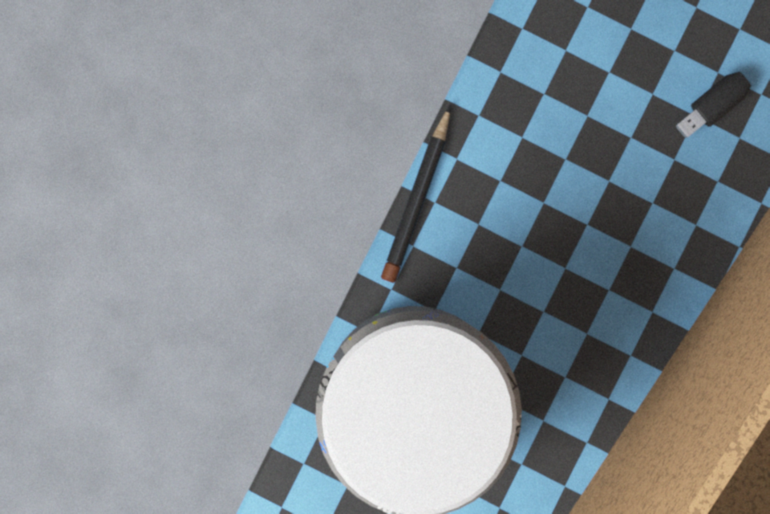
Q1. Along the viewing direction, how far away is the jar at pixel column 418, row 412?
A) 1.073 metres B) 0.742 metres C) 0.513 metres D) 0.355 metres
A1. B) 0.742 metres

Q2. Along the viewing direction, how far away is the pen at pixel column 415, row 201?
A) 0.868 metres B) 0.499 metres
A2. A) 0.868 metres

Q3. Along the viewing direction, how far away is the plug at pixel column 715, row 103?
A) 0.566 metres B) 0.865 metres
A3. B) 0.865 metres

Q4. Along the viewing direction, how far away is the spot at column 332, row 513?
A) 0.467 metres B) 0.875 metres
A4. B) 0.875 metres

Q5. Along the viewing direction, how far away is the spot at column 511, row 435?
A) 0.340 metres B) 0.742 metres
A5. B) 0.742 metres

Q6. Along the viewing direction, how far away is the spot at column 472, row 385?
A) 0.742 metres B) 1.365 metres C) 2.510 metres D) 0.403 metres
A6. A) 0.742 metres

